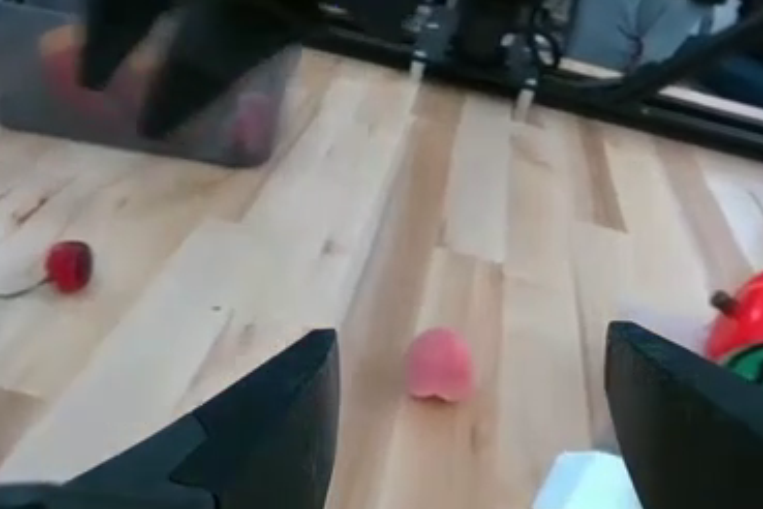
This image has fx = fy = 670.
Per the wrist feed, pointing the jaws at the pink berry needs a move down.
The distance separating the stemmed red cherry from the fingertips is 25.3 cm.
The axial distance from the jaws to the pink berry is 16.0 cm.
